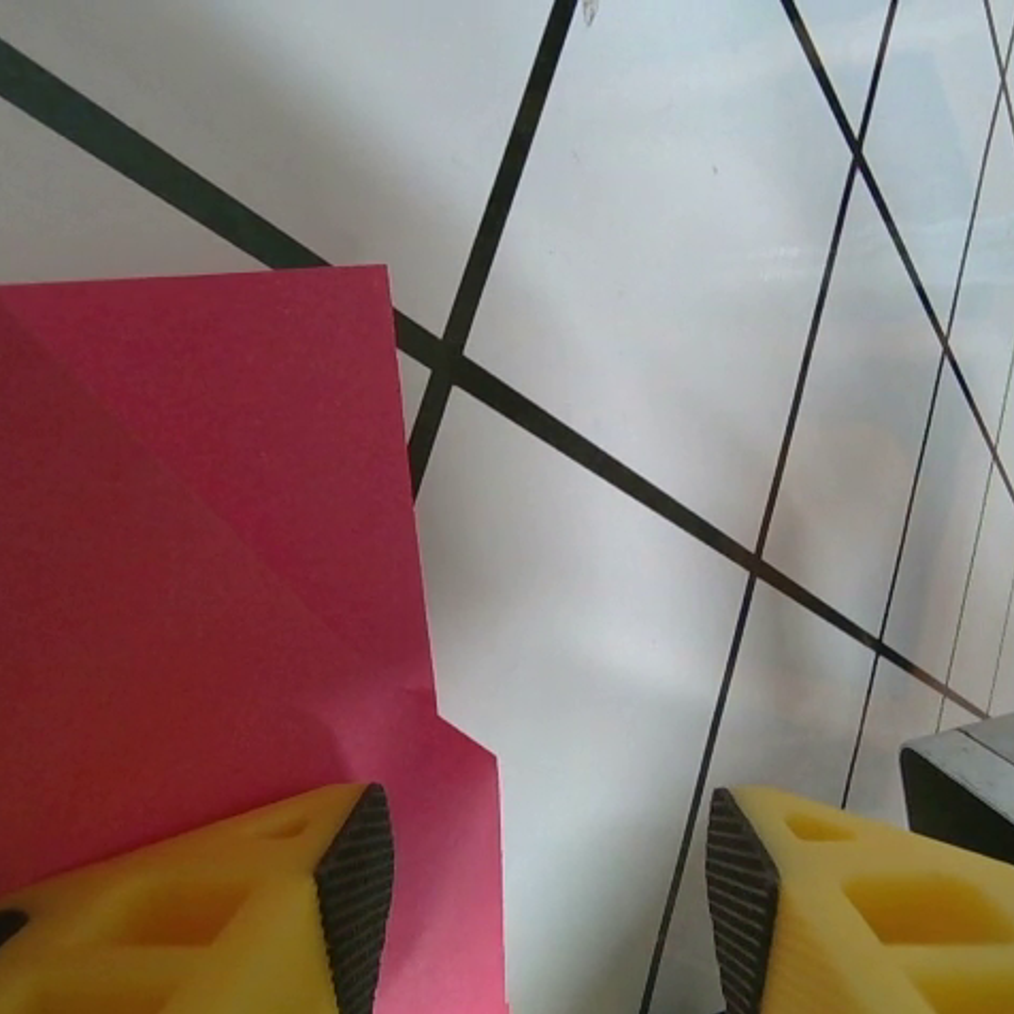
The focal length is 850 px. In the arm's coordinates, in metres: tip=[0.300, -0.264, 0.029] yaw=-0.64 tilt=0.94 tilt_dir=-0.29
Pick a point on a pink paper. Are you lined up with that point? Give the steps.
Pink paper: at (143, 608)
Spot straight below the gripper: (442, 779)
Error right in the picture ≈ -0.034 m
Error up in the picture ≈ 0.029 m
Picture right, in the arm's axes = (cos(yaw), sin(yaw)) = (cos(-0.64), sin(-0.64)) = (0.802, -0.597)
Picture up, in the arm's axes = (-sin(yaw), cos(yaw)) = (0.597, 0.802)
Move = error right * picture right + error up * picture up = -0.034 * (0.802, -0.597) + 0.029 * (0.597, 0.802) = (-0.010, 0.044) m
New position = tip + move = (0.300, -0.264) + (-0.010, 0.044) = (0.290, -0.220) m
Distance to move = sqrt((-0.010)^2 + 0.044^2) = 0.045 m
Lined up (within 0.02 m)? 0.045 >= 0.02, so no
